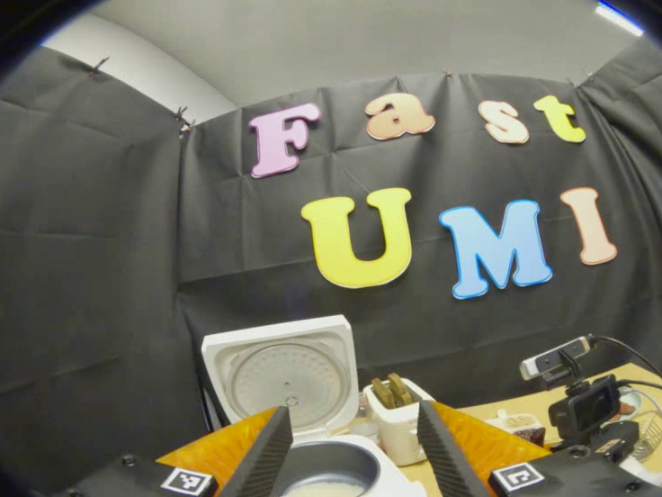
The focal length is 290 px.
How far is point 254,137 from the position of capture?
3.618ft

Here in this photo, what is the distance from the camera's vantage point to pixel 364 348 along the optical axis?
0.866 m

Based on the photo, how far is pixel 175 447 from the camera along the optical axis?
0.628 m

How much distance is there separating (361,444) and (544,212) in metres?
0.976

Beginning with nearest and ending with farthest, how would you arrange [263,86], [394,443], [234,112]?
[394,443], [234,112], [263,86]

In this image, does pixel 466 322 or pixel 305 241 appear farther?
pixel 305 241

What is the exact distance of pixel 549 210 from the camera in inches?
31.26

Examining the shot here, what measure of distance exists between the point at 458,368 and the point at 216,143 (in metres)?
1.377

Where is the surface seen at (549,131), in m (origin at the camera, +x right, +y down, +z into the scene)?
(0.864, -0.575, 0.828)

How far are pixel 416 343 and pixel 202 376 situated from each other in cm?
79.8

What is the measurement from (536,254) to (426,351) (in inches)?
20.81

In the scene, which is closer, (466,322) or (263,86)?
(466,322)

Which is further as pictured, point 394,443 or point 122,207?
point 122,207

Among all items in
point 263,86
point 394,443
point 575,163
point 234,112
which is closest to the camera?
point 394,443

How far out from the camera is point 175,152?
109.4cm

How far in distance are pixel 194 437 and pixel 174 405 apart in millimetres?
163

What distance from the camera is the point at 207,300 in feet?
3.127

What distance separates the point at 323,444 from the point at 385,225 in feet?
2.403

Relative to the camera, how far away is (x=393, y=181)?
948 mm

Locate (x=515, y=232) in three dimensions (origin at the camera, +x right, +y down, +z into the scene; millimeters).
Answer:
(611, -75, 814)

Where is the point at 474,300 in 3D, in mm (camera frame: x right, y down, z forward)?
(456, 180, 817)

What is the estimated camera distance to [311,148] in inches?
40.93

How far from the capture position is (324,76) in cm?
212.3
